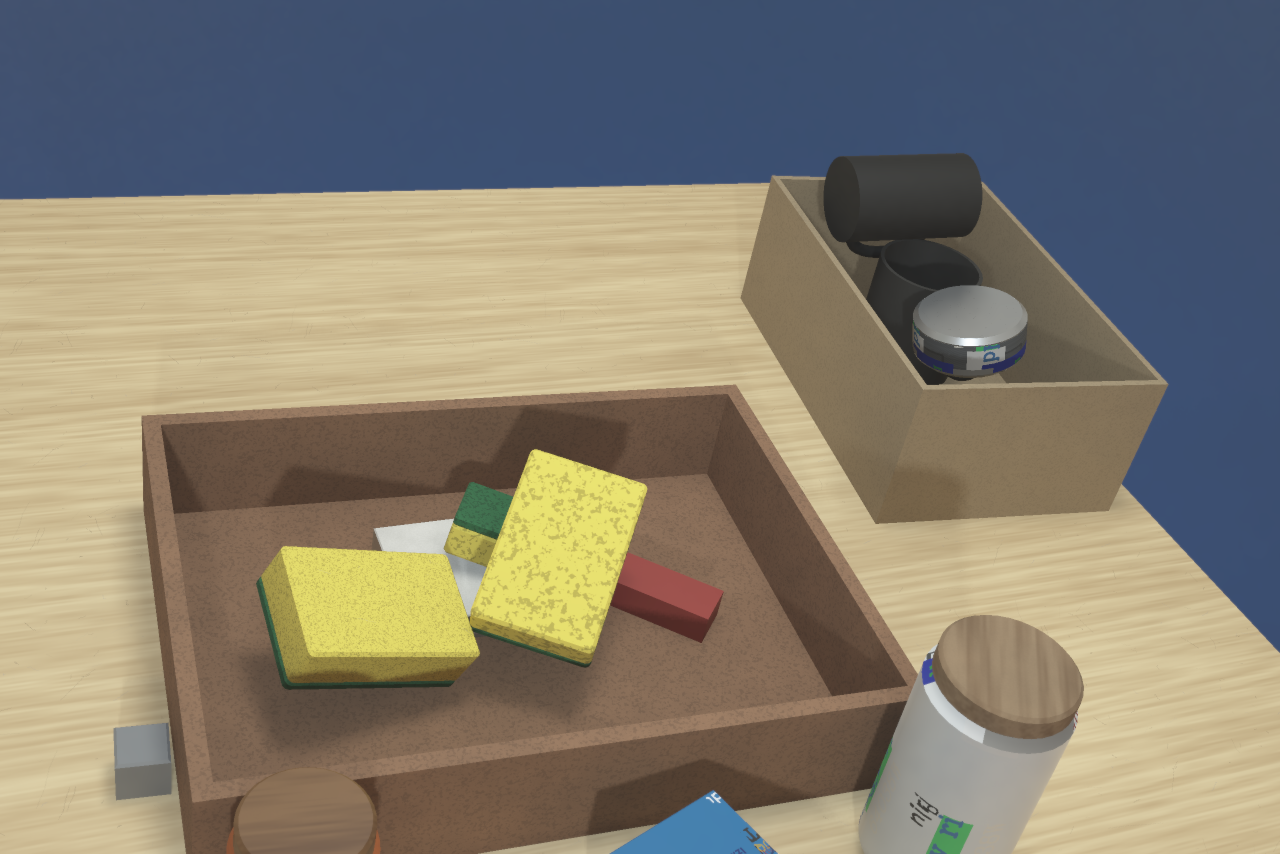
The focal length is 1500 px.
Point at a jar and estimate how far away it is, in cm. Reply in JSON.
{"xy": [974, 742], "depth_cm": 74.3}
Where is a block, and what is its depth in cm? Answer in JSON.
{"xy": [666, 598], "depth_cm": 94.5}
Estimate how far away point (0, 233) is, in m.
1.18
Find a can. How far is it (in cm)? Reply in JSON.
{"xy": [969, 331], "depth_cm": 111.1}
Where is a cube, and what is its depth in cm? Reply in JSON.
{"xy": [142, 761], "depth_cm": 76.9}
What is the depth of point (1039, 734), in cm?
73.9
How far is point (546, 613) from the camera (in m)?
0.85
